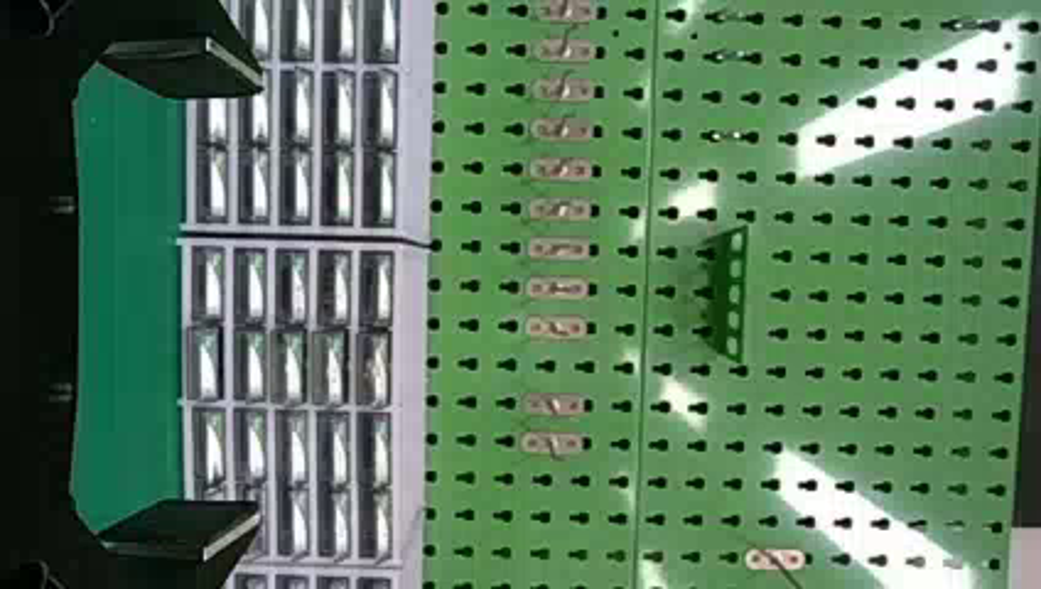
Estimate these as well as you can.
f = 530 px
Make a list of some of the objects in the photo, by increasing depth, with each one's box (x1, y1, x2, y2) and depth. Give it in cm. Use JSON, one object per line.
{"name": "green pegboard", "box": [425, 0, 1041, 589], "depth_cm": 64.6}
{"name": "beige metal hook plate", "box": [535, 39, 597, 64], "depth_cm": 66.3}
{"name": "beige metal hook plate", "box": [535, 76, 594, 103], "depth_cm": 66.4}
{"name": "beige metal hook plate", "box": [530, 118, 594, 142], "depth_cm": 66.7}
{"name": "beige metal hook plate", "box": [530, 157, 594, 182], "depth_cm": 66.9}
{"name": "beige metal hook plate", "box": [530, 199, 592, 221], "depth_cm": 67.1}
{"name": "beige metal hook plate", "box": [528, 238, 592, 260], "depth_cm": 67.2}
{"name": "beige metal hook plate", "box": [528, 277, 589, 299], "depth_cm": 67.3}
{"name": "beige metal hook plate", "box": [525, 317, 589, 341], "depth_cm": 67.6}
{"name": "beige metal hook plate", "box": [525, 393, 587, 417], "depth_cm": 67.9}
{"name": "beige metal hook plate", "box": [520, 432, 584, 456], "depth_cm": 68.0}
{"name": "beige metal hook plate", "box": [744, 550, 805, 572], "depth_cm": 68.8}

